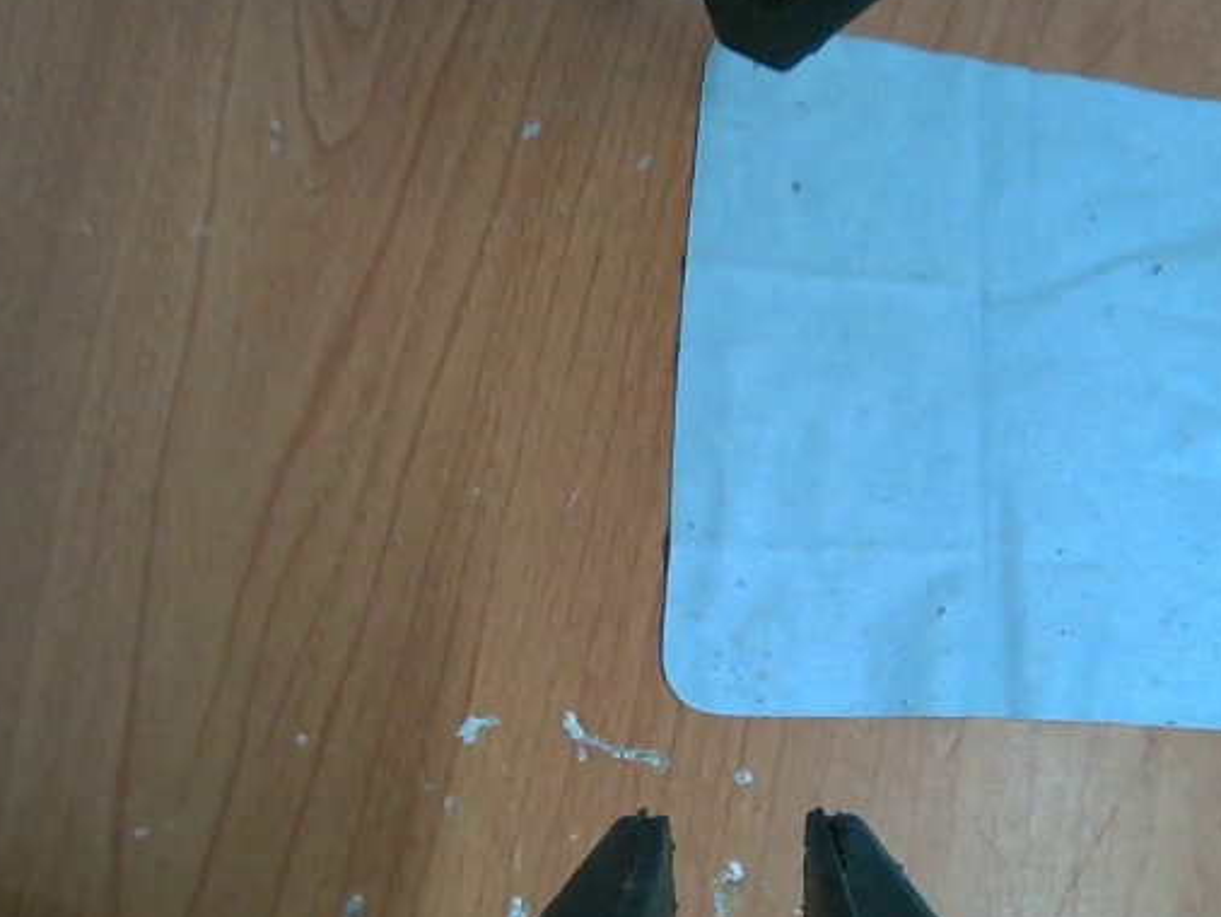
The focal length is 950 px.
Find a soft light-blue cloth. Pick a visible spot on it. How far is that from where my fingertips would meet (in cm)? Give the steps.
Where the fingertips would meet: pixel (738, 874), depth ≈ 9.5 cm
Soft light-blue cloth: pixel (992, 454), depth ≈ 19.0 cm
Ahead = object depth - fingertip depth = 19.0 - 9.5 = 9.5 cm
Right of the fingertips ≈ 5.2 cm
Down from the fingertips ≈ -5.0 cm
Straight-line distance = √(ahead² + right² + down²) = √(9.5² + 5.2² + (-5.0)²) = 11.9 cm
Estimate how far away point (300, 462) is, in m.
0.169
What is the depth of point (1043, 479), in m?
0.190
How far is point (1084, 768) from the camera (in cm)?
18.2
